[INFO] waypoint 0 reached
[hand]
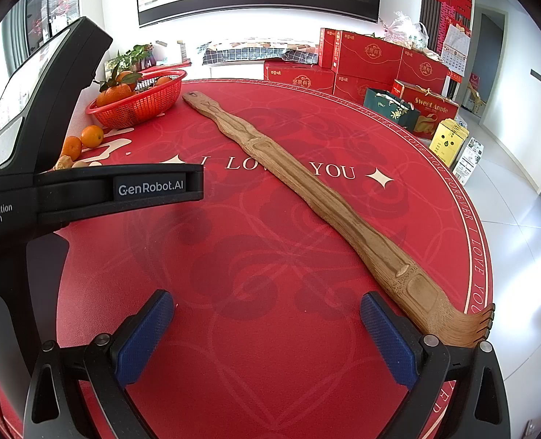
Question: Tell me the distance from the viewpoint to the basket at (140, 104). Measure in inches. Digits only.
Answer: 9.0

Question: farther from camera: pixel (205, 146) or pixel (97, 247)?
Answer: pixel (205, 146)

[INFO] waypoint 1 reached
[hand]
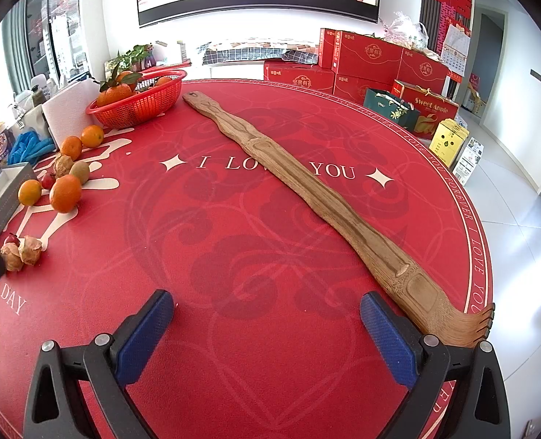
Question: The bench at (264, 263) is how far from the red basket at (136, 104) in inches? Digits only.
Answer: 10.3

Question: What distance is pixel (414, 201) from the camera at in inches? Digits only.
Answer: 6.6

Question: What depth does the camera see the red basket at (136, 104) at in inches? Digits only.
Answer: 8.9

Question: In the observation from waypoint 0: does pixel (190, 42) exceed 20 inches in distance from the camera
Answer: yes

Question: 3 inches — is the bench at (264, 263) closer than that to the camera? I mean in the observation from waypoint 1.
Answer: no

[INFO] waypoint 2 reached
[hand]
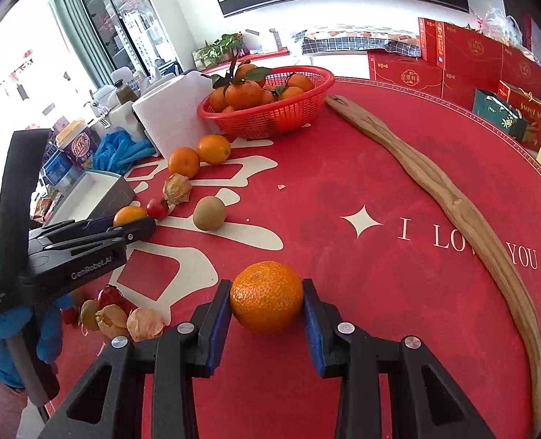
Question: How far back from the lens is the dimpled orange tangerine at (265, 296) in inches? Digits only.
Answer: 3.6

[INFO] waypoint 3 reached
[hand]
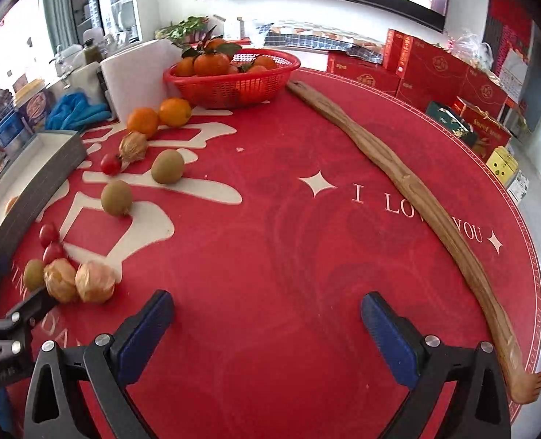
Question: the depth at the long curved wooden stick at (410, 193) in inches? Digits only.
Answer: 6.0

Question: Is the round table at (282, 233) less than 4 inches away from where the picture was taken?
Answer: no

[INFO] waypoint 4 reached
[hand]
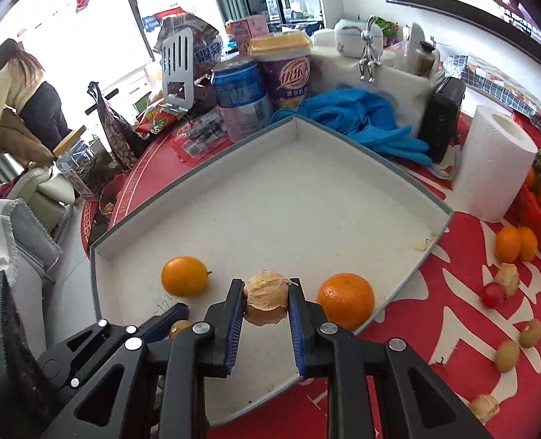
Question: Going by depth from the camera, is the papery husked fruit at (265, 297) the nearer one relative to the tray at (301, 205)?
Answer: yes

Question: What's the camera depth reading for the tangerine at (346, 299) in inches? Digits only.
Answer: 4.7

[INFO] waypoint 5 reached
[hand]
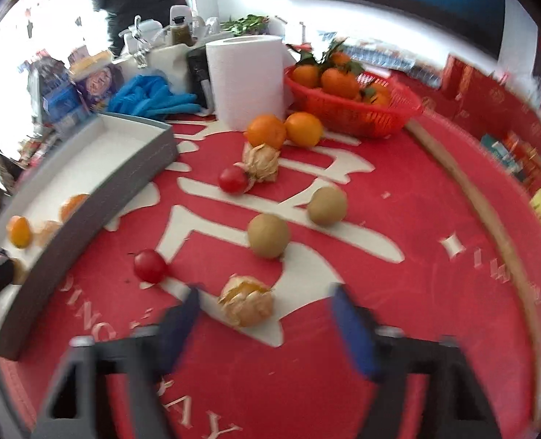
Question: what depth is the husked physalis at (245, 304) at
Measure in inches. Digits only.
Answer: 3.8

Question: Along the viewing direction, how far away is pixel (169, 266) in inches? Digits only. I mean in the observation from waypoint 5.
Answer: 5.2

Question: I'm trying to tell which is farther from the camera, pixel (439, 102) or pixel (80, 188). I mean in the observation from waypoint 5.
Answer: pixel (439, 102)

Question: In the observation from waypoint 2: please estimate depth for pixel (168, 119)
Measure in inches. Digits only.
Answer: 8.8

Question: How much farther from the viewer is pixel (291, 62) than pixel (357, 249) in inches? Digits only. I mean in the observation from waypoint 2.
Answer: 44.4

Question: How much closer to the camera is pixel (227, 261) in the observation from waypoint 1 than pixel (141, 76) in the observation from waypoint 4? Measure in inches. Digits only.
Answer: 76.4

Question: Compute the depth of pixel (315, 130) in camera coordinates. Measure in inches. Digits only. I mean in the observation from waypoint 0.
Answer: 9.4

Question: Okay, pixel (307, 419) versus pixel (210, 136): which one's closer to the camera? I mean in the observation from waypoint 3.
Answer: pixel (307, 419)

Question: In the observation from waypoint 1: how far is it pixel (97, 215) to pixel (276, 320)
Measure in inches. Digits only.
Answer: 6.6

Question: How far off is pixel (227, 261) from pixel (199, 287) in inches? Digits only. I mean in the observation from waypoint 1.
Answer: 0.9

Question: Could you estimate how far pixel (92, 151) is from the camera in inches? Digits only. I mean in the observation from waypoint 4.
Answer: 16.4

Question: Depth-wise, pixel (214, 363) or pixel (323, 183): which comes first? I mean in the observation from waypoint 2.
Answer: pixel (214, 363)

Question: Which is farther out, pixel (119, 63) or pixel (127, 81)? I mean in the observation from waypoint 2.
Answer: pixel (119, 63)

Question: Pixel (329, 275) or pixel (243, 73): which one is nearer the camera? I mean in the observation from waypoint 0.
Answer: pixel (329, 275)

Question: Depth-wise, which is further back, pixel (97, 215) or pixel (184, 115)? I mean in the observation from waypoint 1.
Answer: pixel (184, 115)

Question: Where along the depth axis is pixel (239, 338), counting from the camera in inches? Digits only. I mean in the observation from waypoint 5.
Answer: 4.2

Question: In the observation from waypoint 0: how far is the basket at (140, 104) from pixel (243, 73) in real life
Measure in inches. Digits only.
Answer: 54.3

